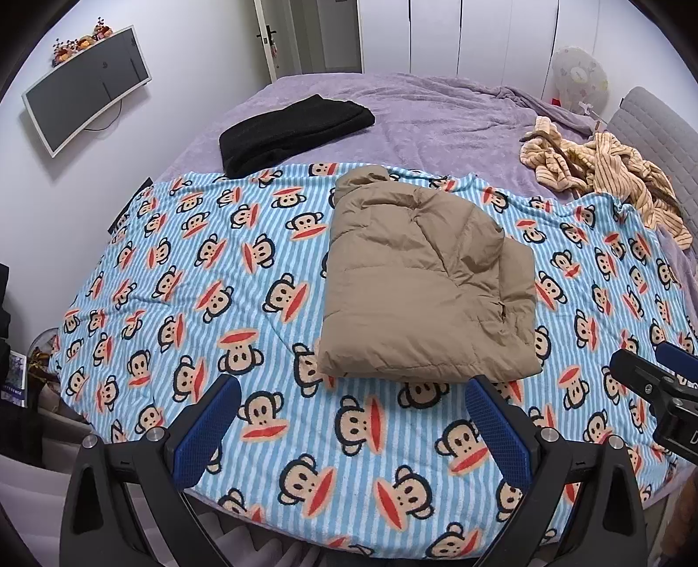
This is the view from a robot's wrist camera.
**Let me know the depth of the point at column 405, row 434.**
Roughly 30.6 cm.

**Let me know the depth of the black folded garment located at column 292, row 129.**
Roughly 67.0 cm.

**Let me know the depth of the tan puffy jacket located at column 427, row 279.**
Roughly 31.5 cm.

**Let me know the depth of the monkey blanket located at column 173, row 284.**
Roughly 46.8 cm.

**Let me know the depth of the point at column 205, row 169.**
Roughly 69.3 cm.

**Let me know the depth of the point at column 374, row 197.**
Roughly 40.3 cm.

